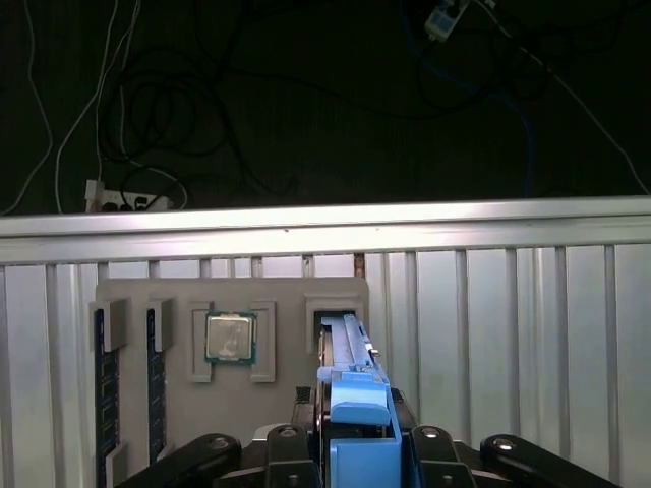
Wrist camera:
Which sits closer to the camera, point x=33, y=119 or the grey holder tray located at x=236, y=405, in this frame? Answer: grey holder tray located at x=236, y=405
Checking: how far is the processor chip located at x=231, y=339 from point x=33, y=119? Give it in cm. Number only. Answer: 121.9
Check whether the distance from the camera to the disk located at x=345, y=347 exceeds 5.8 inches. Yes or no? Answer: yes
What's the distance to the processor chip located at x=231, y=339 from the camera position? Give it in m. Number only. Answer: 0.293
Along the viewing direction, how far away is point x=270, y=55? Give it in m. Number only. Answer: 1.124
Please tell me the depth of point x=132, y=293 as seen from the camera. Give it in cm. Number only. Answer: 30.3
